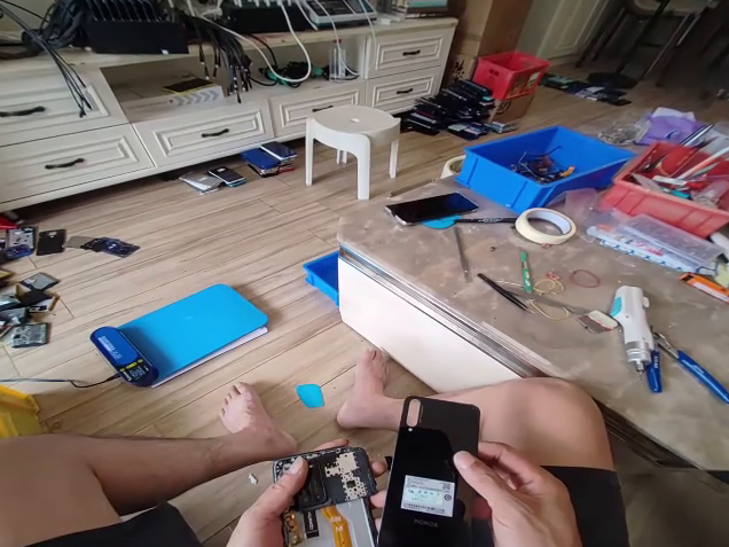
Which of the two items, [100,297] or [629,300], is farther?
[100,297]

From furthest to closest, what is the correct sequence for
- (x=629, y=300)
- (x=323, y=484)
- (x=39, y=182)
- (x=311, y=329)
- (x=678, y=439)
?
1. (x=39, y=182)
2. (x=311, y=329)
3. (x=629, y=300)
4. (x=678, y=439)
5. (x=323, y=484)

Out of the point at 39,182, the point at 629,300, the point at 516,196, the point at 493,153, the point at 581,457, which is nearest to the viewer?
the point at 581,457

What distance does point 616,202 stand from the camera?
68.5 cm

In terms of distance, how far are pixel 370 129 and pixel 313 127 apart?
186mm

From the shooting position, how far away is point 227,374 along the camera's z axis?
2.680 ft

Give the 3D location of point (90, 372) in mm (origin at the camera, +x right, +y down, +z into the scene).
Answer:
(-646, 309, 805)

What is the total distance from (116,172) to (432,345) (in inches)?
52.00

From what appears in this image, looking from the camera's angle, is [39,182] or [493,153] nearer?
[493,153]

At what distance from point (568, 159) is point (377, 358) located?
0.728 metres

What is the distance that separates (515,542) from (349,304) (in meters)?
0.609

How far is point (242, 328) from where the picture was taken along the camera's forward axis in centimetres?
90.2

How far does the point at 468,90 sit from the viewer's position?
189.0cm

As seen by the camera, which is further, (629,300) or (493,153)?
(493,153)

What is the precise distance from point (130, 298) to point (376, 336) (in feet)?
2.363

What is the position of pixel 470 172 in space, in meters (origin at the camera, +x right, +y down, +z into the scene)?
(0.206, -0.254, 0.734)

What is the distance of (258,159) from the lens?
4.941 feet

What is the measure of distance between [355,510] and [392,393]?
0.514 m

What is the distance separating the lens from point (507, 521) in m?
0.226

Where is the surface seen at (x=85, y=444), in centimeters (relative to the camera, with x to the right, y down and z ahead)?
(-30.9, 25.0, 36.5)

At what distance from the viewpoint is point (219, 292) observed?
1.006 meters

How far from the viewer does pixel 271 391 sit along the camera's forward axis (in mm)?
779

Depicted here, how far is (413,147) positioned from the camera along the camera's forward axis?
180.5 cm
